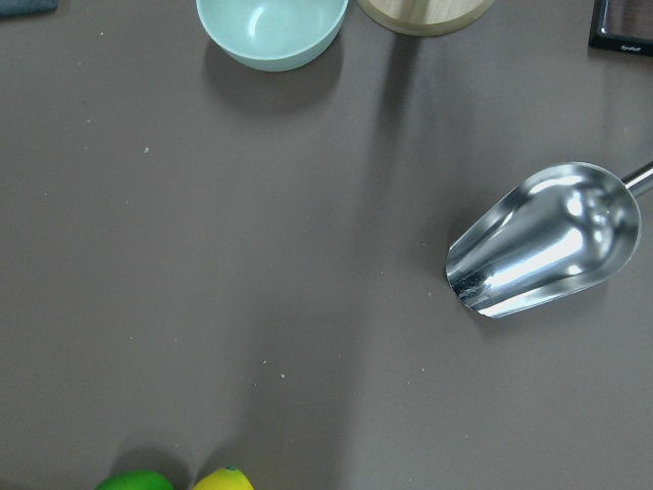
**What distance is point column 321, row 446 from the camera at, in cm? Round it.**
It's roughly 39 cm from the lens.

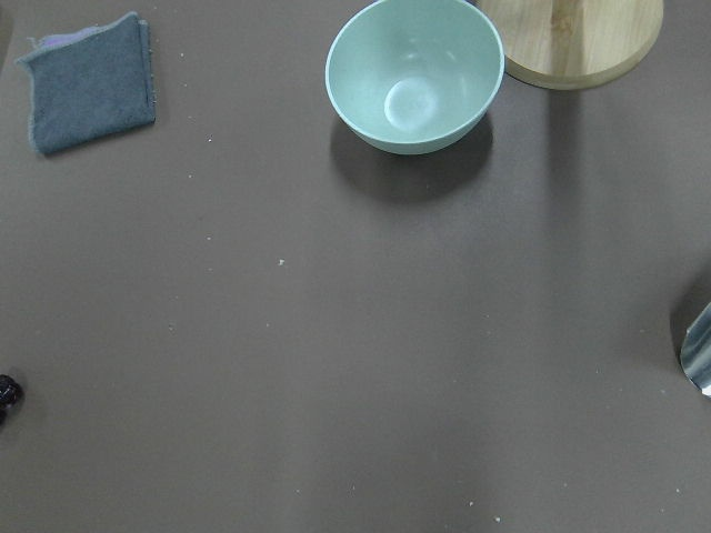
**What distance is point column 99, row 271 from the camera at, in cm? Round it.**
It's roughly 45 cm from the lens.

